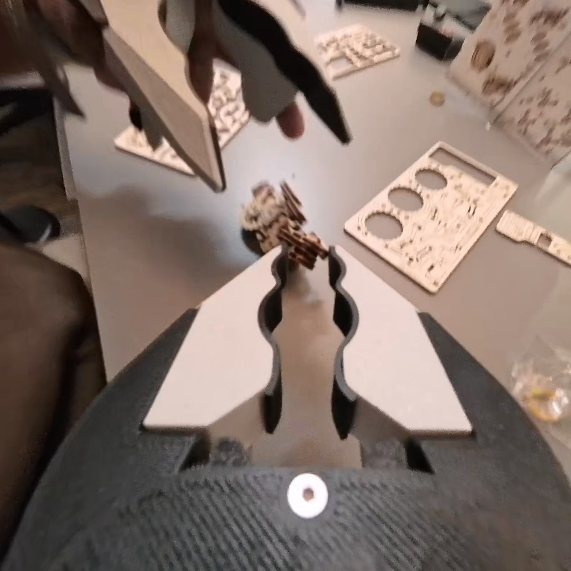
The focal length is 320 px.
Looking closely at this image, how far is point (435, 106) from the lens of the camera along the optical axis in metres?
0.362

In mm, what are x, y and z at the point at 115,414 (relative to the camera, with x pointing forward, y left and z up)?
(70, 34, -26)

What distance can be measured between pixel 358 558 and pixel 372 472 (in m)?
0.012

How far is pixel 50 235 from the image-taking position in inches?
45.15

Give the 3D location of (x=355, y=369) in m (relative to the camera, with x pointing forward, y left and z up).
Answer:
(0.075, -0.017, -0.020)

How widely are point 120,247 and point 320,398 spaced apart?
188mm

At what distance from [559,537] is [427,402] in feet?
0.088

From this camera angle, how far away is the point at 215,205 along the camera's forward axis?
27.9 cm

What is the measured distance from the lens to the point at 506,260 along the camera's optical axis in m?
0.251

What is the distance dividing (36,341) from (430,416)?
222 millimetres

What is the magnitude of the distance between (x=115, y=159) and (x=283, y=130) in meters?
0.191

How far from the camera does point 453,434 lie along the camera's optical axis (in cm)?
6.1

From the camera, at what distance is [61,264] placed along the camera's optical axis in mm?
253

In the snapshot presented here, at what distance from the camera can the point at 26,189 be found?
1.263 metres

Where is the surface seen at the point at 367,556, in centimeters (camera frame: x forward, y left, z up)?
(4.4, -1.2, -3.7)

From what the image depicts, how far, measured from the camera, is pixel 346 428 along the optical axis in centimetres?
7.8

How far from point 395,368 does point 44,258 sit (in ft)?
0.891

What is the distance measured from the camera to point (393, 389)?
0.070 metres
